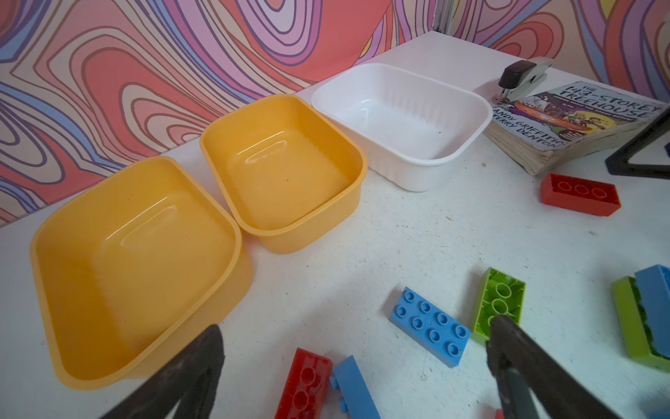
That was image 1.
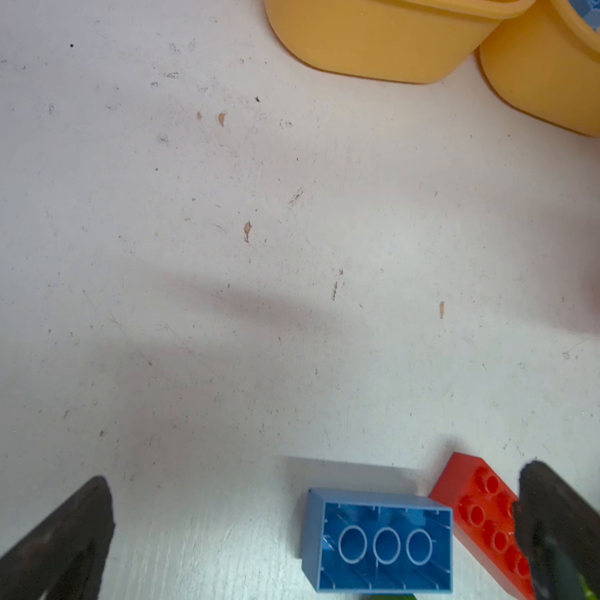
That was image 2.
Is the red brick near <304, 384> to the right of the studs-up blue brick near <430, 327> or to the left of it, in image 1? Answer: left
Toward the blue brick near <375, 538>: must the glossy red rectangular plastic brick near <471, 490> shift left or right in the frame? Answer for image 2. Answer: left
